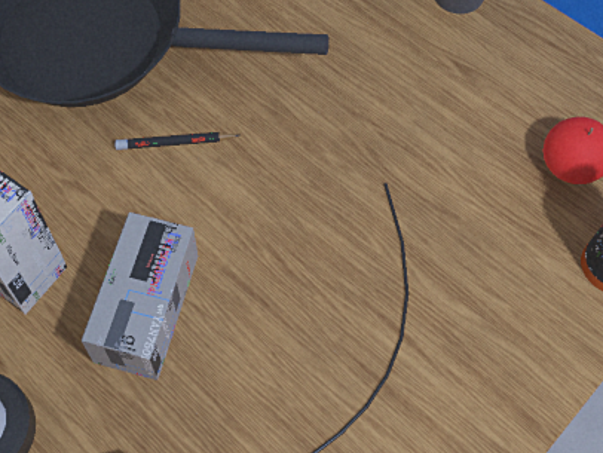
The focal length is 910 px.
(1) please estimate depth for the box near <141, 296>
Tell me briefly.
Solution: About 0.821 meters.
(2) please estimate depth for the pan near <91, 21>
Tell me briefly.
Solution: About 1.030 meters.
(3) please estimate depth for the marker near <173, 140>
Tell me briefly.
Solution: About 0.959 meters.
(4) please estimate depth for the spot at pixel <187, 235>
Tell me briefly.
Solution: About 0.848 meters.
(5) please estimate depth for the spot at pixel <171, 253>
Tell me briefly.
Solution: About 0.840 meters.
